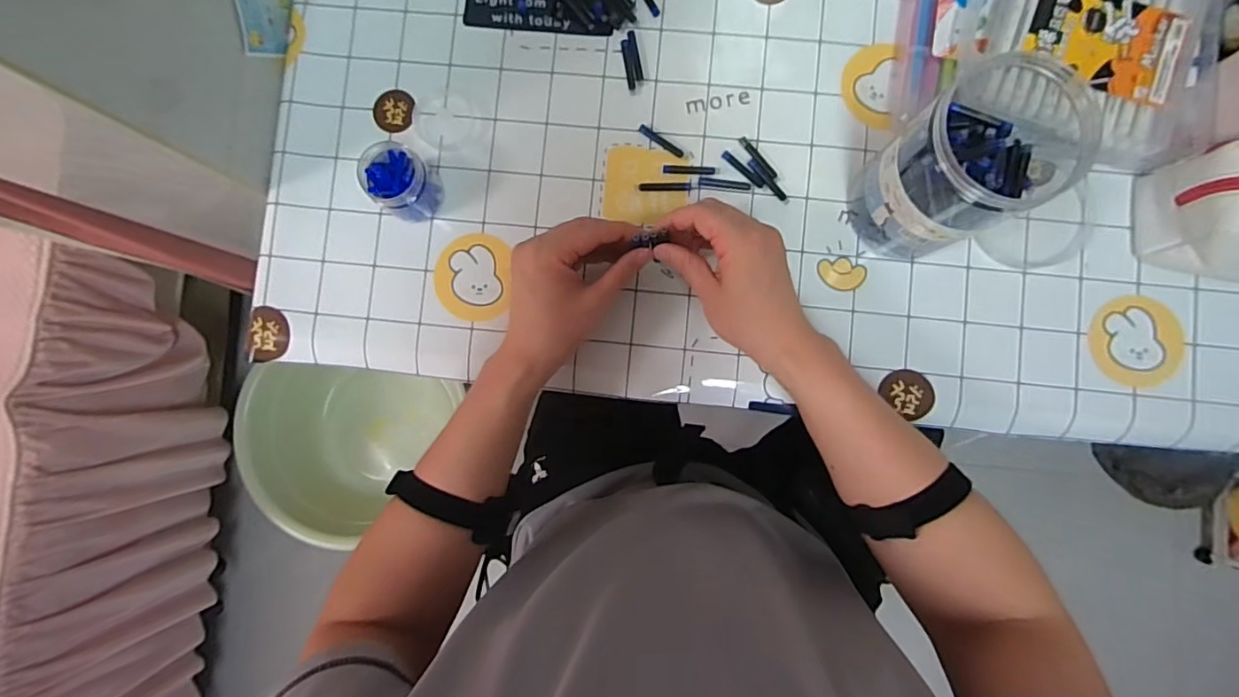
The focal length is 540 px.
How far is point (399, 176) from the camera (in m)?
0.43
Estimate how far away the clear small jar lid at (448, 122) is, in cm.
49.2
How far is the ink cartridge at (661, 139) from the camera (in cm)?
48.6
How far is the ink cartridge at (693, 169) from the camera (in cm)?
48.2
